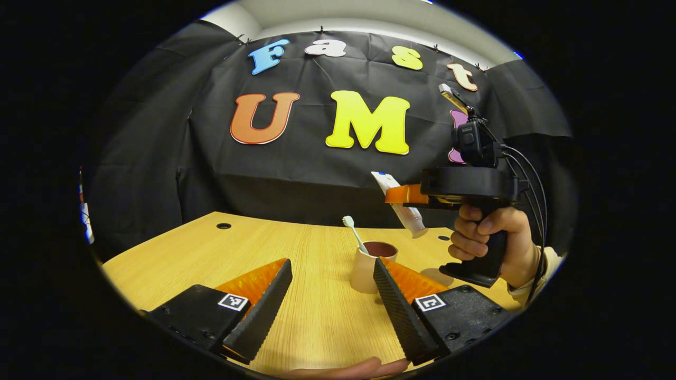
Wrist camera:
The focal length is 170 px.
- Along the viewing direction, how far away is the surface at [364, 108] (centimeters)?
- 59.7 centimeters from the camera.
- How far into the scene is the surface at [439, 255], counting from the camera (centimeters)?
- 40.0 centimeters.
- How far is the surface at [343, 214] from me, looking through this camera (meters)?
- 0.647 meters, roughly.
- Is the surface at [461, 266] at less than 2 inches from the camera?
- nope
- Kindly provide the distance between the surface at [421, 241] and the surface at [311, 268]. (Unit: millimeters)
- Estimated: 390 millimeters.
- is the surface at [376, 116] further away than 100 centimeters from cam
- nope
